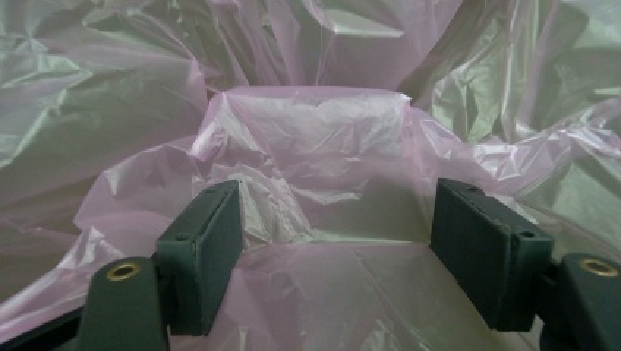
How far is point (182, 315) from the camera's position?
2.69 inches

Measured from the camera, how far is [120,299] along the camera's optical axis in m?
0.055

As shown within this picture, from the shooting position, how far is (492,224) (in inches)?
2.89

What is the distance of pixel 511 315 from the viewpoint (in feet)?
0.235

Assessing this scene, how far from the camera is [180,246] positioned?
6.5cm

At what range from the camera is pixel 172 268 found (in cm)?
6.6

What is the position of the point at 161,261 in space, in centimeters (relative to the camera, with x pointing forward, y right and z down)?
(6.5, -3.0, 1.8)

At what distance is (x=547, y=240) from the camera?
0.065 metres

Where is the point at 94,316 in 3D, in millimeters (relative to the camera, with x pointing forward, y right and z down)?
(51, -35, 23)

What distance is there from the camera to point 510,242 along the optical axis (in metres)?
0.069

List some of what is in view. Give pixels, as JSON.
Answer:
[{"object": "pink bag", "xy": [306, 138]}]
